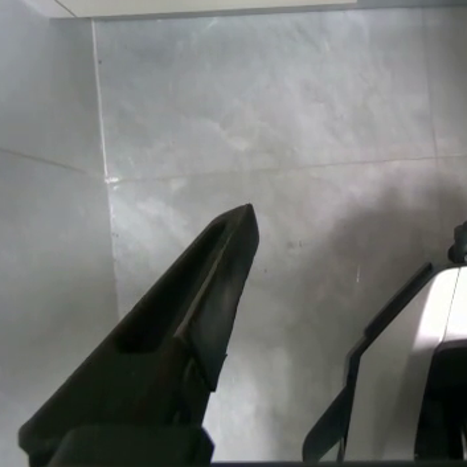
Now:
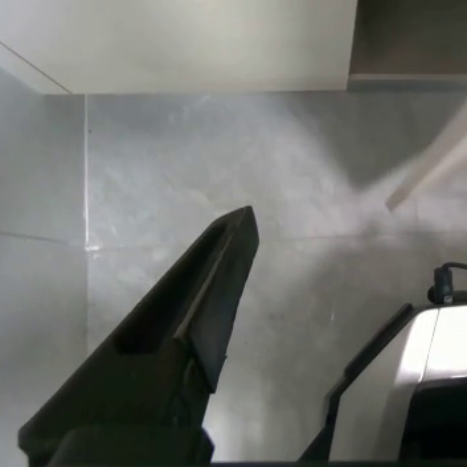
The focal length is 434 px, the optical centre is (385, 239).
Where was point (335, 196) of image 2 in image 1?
[350, 121]
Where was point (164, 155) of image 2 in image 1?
[175, 83]
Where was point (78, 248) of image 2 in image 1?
[98, 179]
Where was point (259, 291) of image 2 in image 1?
[277, 220]
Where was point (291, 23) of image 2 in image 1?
out of view
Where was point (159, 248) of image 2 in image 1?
[176, 178]
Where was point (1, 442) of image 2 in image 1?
[41, 355]
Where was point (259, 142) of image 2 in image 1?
[270, 67]
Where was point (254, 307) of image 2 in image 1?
[273, 236]
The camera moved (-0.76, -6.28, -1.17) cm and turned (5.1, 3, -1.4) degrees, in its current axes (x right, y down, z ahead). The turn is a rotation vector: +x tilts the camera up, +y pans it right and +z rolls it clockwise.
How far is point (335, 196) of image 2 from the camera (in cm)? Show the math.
In image 1: (350, 121)
Lens distortion: small
Without the rotation = (350, 121) rotated by (-5.1, -3, 1.4) degrees = (330, 160)
Disparity in y = 160 − 196 = -36 px
Pixels from centre = 160 − 239 = -79 px
Depth = (focal length × move down − pixels from centre × move ahead) ÷ disparity = (434 × (-6.28) − (-79) × (-1.17)) ÷ (-36) = (-2725.52 − 92.43) ÷ (-36) = -2817.95 ÷ (-36) = 78.3 cm
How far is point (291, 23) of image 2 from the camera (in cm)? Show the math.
In image 1: out of view, so can't triangulate
Estimated depth ≈ 46.5 cm
